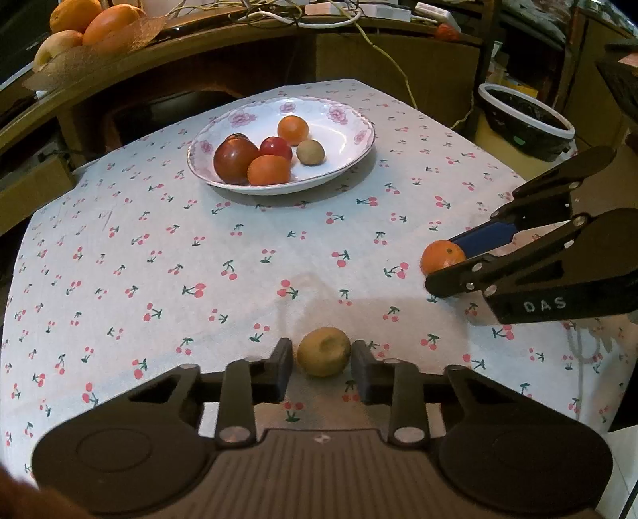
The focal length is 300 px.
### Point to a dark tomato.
(x=235, y=159)

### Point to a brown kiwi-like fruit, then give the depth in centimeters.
(x=324, y=351), 14 cm

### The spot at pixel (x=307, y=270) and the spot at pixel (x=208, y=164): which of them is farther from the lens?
spot at pixel (x=208, y=164)

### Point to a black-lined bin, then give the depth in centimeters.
(x=526, y=119), 43 cm

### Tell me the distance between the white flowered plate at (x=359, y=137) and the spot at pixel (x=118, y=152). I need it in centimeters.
33

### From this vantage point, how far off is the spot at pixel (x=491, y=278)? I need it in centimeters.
13

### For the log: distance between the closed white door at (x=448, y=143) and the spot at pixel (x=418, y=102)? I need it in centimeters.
no closed white door in view

